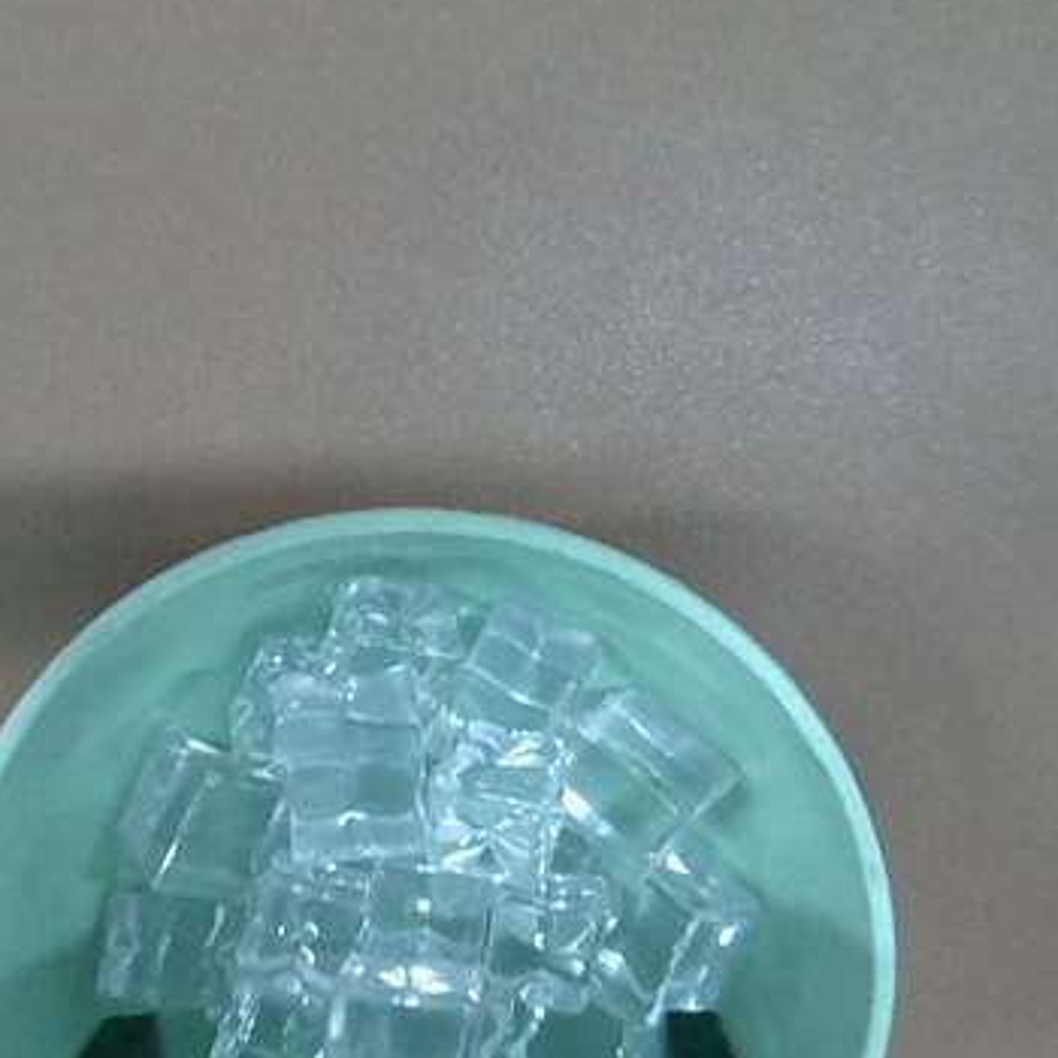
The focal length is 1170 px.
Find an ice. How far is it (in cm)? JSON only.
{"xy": [161, 962], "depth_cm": 19.2}
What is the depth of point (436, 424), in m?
0.204
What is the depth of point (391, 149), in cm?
19.6
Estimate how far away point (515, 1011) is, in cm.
19.4
